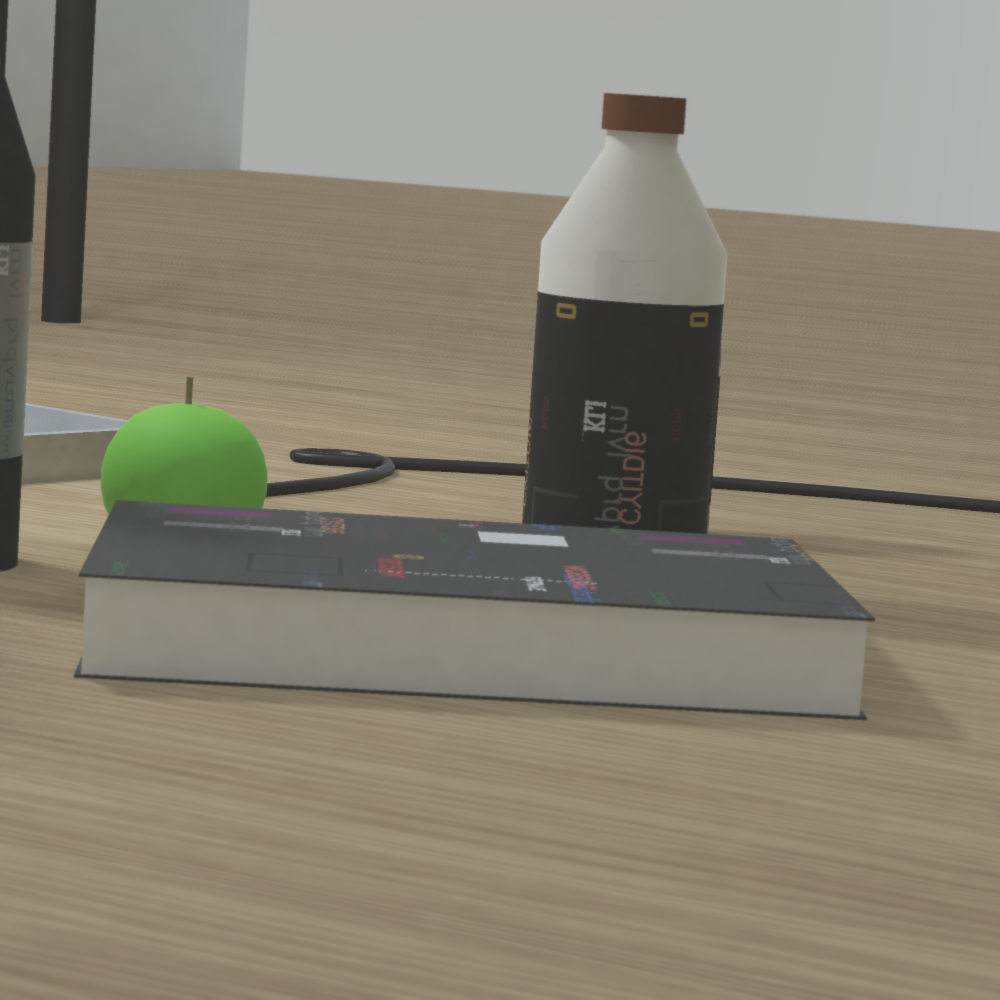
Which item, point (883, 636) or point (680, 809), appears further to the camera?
point (883, 636)

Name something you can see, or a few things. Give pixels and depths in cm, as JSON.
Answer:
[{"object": "book", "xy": [469, 611], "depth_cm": 88.2}]

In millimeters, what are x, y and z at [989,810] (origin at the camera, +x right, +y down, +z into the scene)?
(128, 81, 784)

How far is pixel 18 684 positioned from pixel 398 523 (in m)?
0.193

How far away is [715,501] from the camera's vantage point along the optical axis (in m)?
1.378

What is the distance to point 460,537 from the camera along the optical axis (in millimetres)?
996

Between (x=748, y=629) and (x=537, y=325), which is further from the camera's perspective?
(x=537, y=325)

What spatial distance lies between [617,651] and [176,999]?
329 millimetres

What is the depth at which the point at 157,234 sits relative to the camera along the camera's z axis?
3434 mm

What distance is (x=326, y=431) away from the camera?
5.106 feet

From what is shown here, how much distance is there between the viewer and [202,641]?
2.883 feet

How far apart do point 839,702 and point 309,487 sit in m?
0.462

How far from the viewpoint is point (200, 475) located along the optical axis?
1082 millimetres

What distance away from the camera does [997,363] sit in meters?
2.332

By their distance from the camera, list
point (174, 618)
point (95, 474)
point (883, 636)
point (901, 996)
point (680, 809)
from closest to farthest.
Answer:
1. point (901, 996)
2. point (680, 809)
3. point (174, 618)
4. point (883, 636)
5. point (95, 474)

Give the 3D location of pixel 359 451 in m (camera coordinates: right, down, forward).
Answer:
(-0.067, -0.023, 1.429)

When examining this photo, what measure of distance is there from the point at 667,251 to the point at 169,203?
10.922ft

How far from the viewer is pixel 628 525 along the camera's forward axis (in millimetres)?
1071
